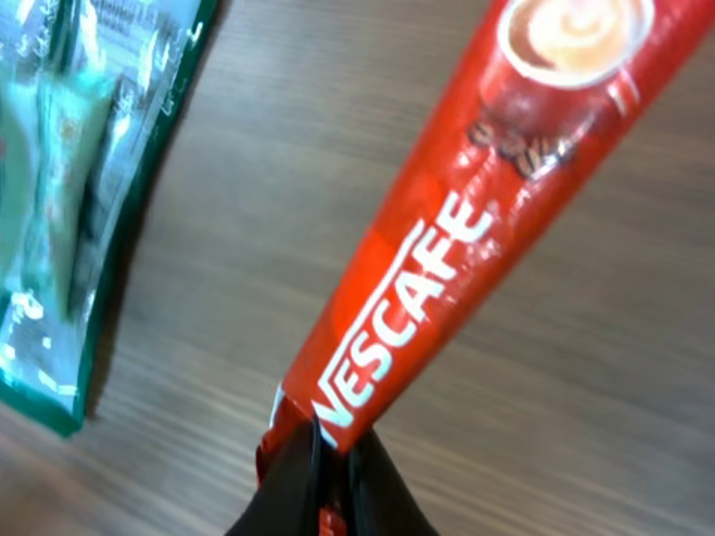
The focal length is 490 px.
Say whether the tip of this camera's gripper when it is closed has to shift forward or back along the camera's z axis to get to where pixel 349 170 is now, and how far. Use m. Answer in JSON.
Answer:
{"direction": "forward", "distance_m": 0.111}

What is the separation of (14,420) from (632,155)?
0.365 metres

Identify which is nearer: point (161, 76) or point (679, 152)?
point (679, 152)

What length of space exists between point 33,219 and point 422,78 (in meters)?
0.193

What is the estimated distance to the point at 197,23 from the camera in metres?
0.210

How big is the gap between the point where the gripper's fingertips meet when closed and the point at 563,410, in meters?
0.134

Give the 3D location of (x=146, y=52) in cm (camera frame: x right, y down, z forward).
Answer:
(-9.6, -9.8, 21.3)

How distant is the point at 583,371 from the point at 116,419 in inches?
9.50

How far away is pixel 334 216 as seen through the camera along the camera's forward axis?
0.211m

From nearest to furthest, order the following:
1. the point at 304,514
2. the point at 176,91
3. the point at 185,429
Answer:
the point at 304,514, the point at 176,91, the point at 185,429

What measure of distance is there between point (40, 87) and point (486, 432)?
25.1 cm

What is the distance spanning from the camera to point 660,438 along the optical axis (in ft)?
0.611

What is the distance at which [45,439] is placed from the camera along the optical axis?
0.946 ft

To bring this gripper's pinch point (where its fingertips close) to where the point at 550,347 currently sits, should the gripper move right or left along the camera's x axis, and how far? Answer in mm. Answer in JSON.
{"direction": "right", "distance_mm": 80}

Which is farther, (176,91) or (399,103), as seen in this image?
(176,91)

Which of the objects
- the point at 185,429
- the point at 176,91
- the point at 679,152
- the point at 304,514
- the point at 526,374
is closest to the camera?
the point at 304,514

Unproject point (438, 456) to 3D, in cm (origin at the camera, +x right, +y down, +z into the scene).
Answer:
(3.5, 8.3, 21.3)

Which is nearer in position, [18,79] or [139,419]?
[18,79]

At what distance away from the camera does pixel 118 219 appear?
23.0 cm

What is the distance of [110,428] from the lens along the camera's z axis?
270 mm

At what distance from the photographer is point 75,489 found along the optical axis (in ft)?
0.942

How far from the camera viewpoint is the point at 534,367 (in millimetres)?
196

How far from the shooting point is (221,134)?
0.221 meters

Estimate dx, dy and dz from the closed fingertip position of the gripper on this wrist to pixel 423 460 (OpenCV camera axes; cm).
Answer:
(3.4, 5.1, 12.1)

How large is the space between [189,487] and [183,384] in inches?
2.35

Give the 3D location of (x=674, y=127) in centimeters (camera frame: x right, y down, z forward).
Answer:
(10.8, -4.8, 17.0)

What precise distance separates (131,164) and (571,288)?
199mm
